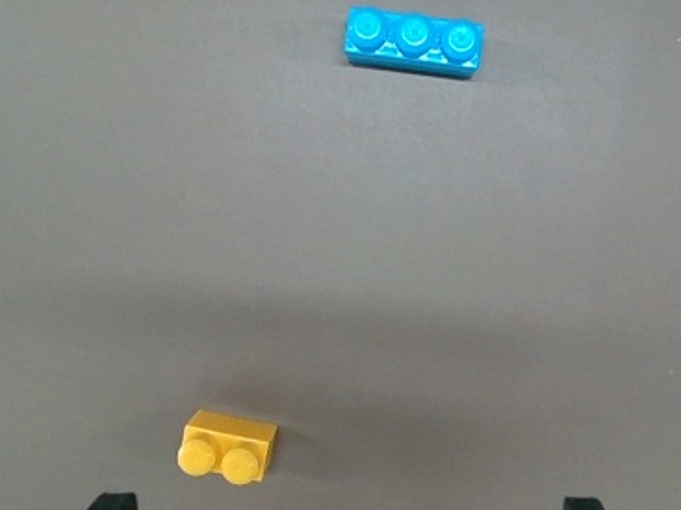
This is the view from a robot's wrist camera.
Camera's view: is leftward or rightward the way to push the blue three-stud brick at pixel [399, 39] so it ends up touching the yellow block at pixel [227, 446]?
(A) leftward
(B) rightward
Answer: A
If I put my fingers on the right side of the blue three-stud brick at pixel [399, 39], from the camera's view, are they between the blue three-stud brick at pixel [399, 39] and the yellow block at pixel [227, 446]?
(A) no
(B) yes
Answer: A
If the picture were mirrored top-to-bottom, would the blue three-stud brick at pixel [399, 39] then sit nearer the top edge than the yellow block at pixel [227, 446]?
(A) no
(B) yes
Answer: A
